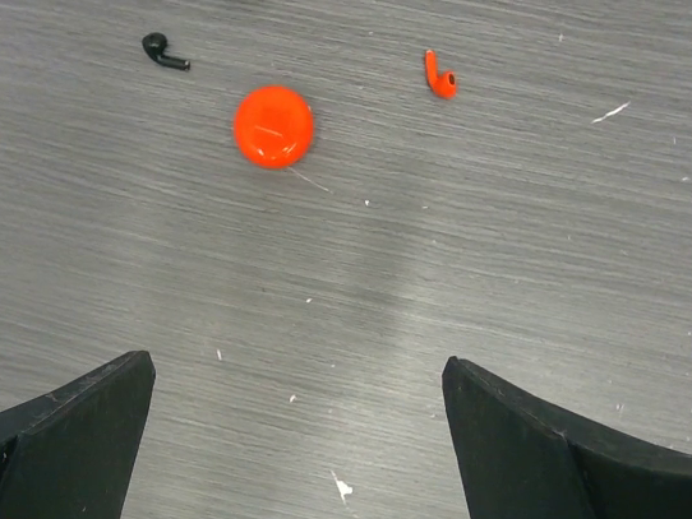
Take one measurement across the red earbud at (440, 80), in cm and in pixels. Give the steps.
Real size ≈ 2.9 cm
Endpoints: (424, 61), (454, 96)
Size in the image = √((454 − 424)² + (96 − 61)²) = 46 px
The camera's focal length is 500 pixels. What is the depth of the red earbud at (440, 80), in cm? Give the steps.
Depth = focal length × real size / size in the image = 500 × 2.9 / 46 = 31.5 cm
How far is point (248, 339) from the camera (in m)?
0.329
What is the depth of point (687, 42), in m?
0.301
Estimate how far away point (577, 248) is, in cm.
31.3
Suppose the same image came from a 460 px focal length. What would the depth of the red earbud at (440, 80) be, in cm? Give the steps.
Depth = focal length × real size / size in the image = 460 × 2.9 / 46 = 29.0 cm
